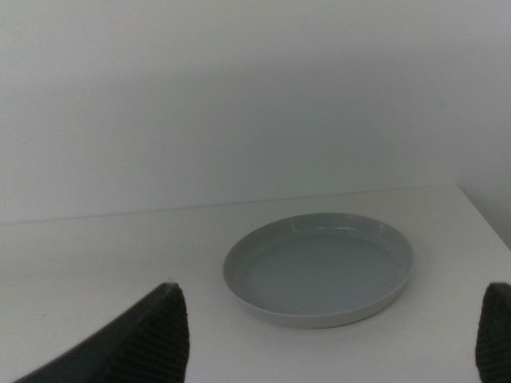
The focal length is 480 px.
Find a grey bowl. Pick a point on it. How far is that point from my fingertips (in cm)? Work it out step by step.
Where the fingertips would meet: pixel (334, 318), depth ≈ 11.9 cm
Grey bowl: pixel (315, 270), depth ≈ 48.4 cm
Ahead = object depth - fingertip depth = 48.4 - 11.9 = 36.5 cm
Right of the fingertips ≈ 0.1 cm
Down from the fingertips ≈ 4.9 cm
Straight-line distance = sqrt(ahead^2 + right^2 + down^2) = sqrt(36.5^2 + 0.1^2 + 4.9^2) = 36.8 cm
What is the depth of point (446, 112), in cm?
62.4
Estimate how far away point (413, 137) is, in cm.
63.6
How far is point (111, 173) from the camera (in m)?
0.642
